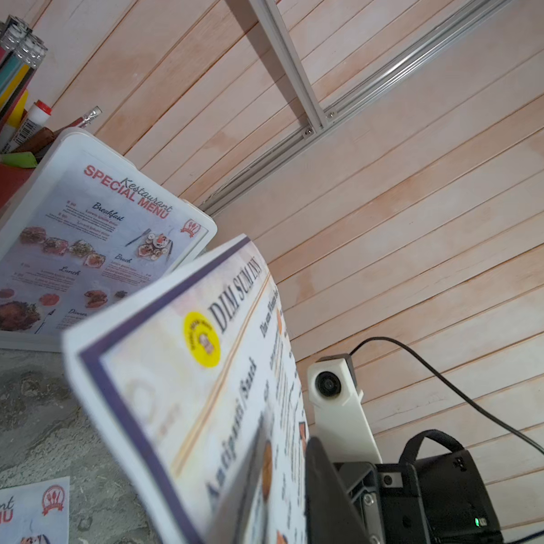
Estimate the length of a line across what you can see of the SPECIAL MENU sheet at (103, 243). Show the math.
Real span ≈ 18.2 cm
Endpoints: (38, 334), (147, 184)
Span in pixels = √((147 − 38)² + (334 − 184)²) = 185 px
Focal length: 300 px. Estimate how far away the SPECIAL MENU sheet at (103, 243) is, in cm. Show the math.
Distance from the camera = focal length × real span ÷ span in pixels = 300 × 18.2 ÷ 185 = 29.5 cm
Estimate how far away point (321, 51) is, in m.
0.548
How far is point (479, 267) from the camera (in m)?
0.610
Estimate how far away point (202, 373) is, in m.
0.077
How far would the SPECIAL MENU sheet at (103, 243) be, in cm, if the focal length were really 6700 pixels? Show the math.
Distance from the camera = focal length × real span ÷ span in pixels = 6700 × 18.2 ÷ 185 = 659.1 cm
